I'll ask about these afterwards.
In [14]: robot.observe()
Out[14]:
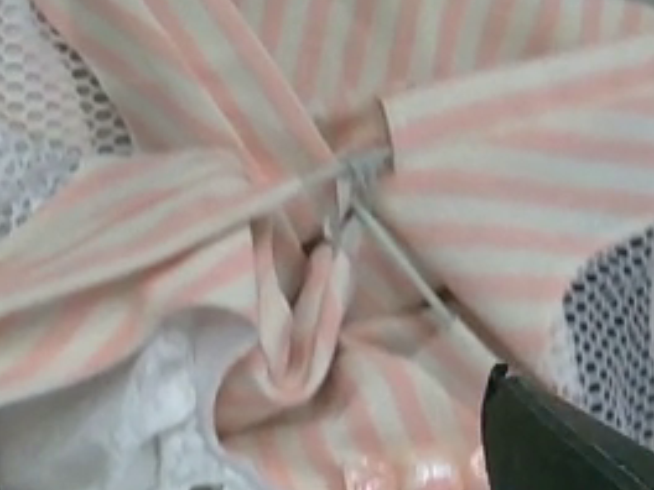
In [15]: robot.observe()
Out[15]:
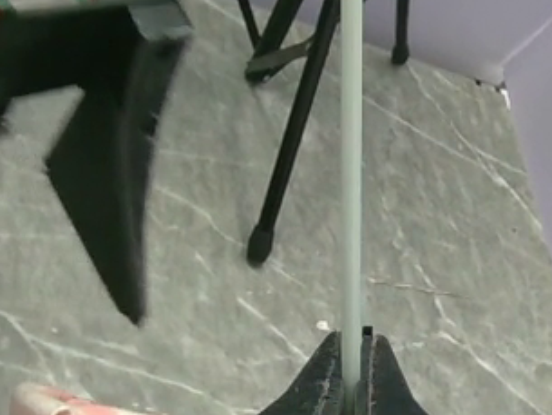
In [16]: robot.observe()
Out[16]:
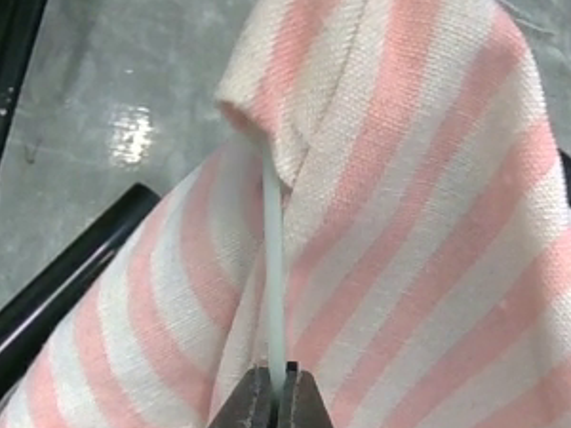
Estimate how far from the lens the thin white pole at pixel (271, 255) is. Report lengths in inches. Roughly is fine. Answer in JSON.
{"value_in": 5}
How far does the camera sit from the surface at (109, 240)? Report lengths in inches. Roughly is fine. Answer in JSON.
{"value_in": 14}
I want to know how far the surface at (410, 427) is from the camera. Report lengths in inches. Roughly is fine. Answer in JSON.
{"value_in": 6}
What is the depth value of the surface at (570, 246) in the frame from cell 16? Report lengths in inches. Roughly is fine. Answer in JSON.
{"value_in": 5}
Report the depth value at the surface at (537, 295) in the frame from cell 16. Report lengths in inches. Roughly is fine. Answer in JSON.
{"value_in": 5}
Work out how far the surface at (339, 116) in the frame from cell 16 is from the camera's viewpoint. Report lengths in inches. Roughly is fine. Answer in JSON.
{"value_in": 5}
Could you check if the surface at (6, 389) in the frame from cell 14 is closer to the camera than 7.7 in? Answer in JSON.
{"value": false}
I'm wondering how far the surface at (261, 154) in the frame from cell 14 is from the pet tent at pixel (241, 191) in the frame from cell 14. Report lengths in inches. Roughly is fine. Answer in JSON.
{"value_in": 1}
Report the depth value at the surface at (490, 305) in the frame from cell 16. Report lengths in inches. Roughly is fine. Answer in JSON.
{"value_in": 6}
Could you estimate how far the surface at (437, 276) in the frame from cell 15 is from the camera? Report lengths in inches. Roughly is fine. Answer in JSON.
{"value_in": 24}
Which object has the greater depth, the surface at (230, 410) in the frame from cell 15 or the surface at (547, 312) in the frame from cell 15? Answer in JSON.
{"value": "surface at (547, 312) in the frame from cell 15"}
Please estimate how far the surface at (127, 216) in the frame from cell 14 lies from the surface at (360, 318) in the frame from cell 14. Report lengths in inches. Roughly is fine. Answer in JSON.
{"value_in": 4}
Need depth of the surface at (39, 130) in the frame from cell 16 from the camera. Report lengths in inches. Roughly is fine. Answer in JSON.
{"value_in": 16}
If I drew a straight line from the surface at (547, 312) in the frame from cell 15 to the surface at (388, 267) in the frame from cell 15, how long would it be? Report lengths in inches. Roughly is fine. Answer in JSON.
{"value_in": 7}
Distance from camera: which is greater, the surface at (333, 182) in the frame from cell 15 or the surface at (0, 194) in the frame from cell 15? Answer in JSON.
{"value": "surface at (333, 182) in the frame from cell 15"}
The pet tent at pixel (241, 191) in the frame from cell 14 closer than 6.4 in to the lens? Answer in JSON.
{"value": false}
